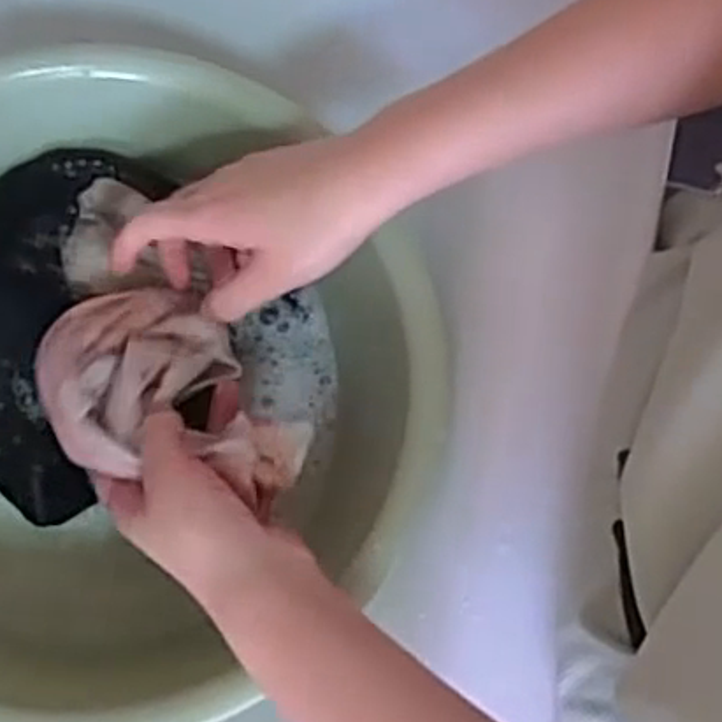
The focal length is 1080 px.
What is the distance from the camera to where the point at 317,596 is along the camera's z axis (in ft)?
1.376

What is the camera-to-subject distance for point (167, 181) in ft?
1.850

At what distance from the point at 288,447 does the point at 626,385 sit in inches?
5.90

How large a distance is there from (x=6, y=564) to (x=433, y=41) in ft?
1.148

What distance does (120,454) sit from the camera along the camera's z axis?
1.542 feet

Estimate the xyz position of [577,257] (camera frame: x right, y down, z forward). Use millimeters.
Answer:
(102, -50, 513)

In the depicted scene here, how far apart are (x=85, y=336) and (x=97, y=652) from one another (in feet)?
0.516

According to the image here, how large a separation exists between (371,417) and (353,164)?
136 millimetres

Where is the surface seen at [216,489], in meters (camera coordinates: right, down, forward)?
(-0.058, 0.050, 0.436)

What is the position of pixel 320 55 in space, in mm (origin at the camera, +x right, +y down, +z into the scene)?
(-23, -175, 603)

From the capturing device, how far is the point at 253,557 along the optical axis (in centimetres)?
42.0

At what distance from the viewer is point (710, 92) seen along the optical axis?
423 millimetres

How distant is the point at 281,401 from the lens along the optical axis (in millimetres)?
582

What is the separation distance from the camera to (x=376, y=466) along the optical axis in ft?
1.672

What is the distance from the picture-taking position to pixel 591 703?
1.444 ft

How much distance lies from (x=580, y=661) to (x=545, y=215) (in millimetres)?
198

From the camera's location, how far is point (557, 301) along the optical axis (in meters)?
0.510
